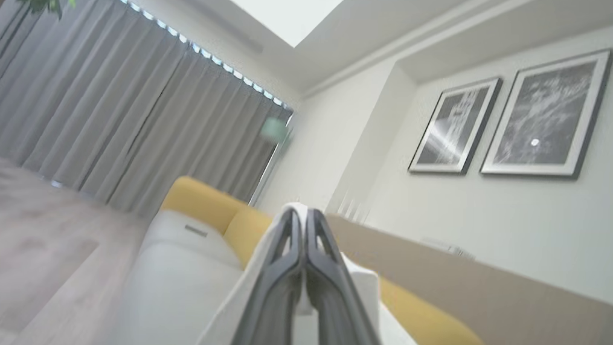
[request] Distance from camera to point (66, 70): does it exceed 700 cm?
[reply] no
[request] Tell which is farther away: point (514, 95) or point (330, 207). Use a full sentence.
[reply] Given point (514, 95) and point (330, 207), the farther one from the lens is point (330, 207).
[request] Which is closer to where the photo was taken from, point (224, 204) or point (473, 75)? Use a full sentence.
[reply] Depth-wise, of point (224, 204) and point (473, 75), the nearer is point (473, 75).
[request] What distance separates point (473, 75) from point (262, 116)? Use a full sentence.
[reply] Measured in 3D, the distance from point (473, 75) to point (262, 116) is 257 cm.
[request] Work out how far point (514, 95) is from point (330, 207). Use a full sentence.
[reply] The 3D distance between point (514, 95) and point (330, 207) comes to 125 cm.
[request] Say which is nearer to the lens: point (262, 116) or point (148, 89). Use a full sentence.
[reply] When point (262, 116) and point (148, 89) are compared by distance to the camera, the closer is point (148, 89).
